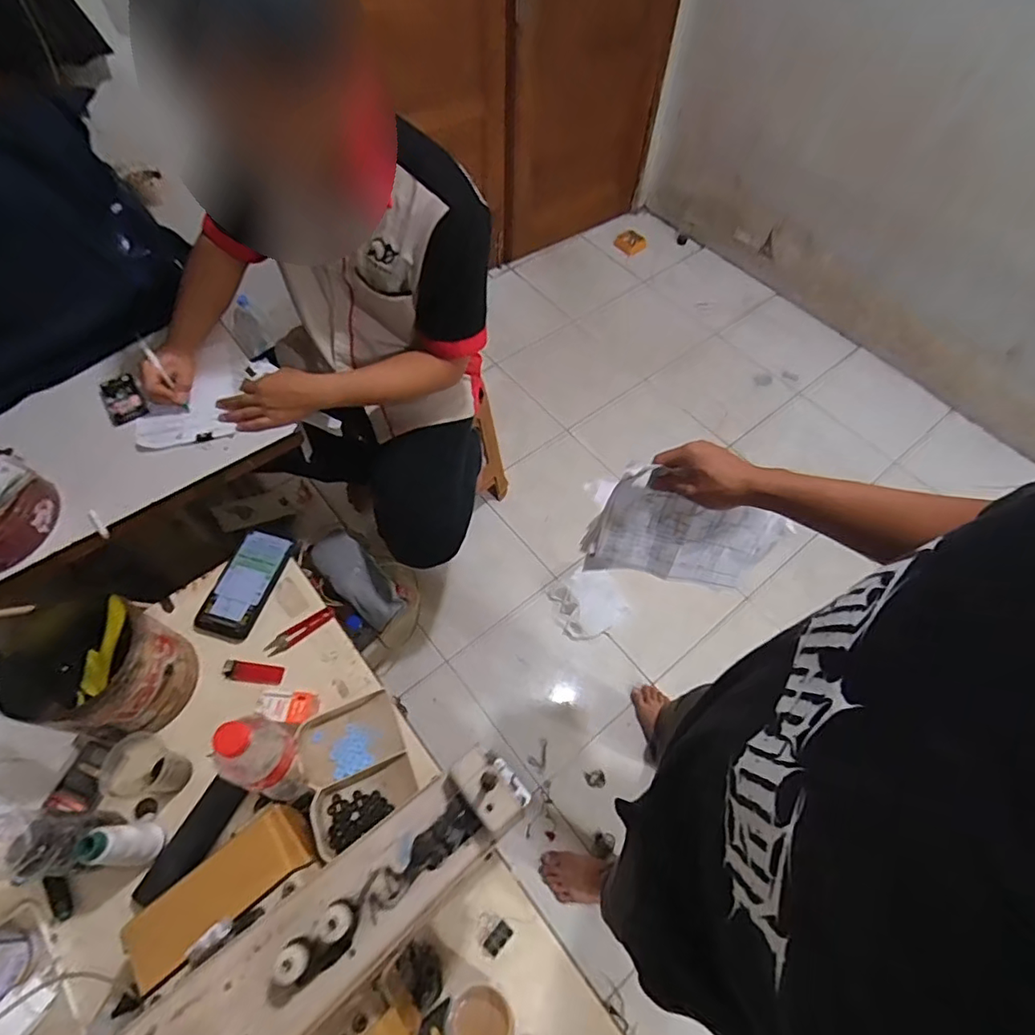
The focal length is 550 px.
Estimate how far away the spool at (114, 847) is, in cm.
61.5
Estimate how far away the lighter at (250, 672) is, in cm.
77.3
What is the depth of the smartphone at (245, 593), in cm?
83.6
